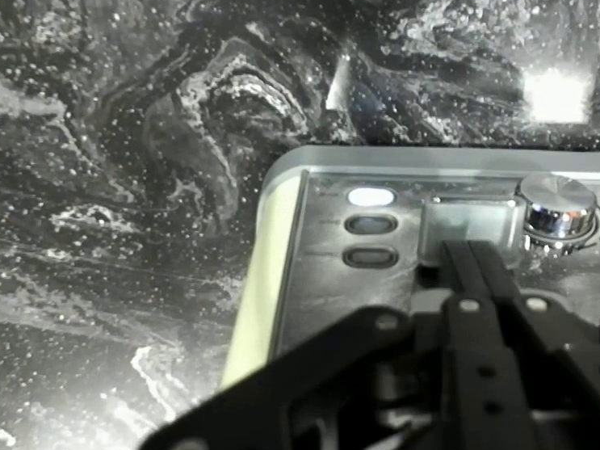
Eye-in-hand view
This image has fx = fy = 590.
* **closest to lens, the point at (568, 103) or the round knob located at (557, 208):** the round knob located at (557, 208)
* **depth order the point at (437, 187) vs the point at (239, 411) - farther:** the point at (437, 187)
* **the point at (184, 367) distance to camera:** 345 millimetres
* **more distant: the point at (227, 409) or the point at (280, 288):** the point at (280, 288)
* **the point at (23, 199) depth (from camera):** 290 millimetres
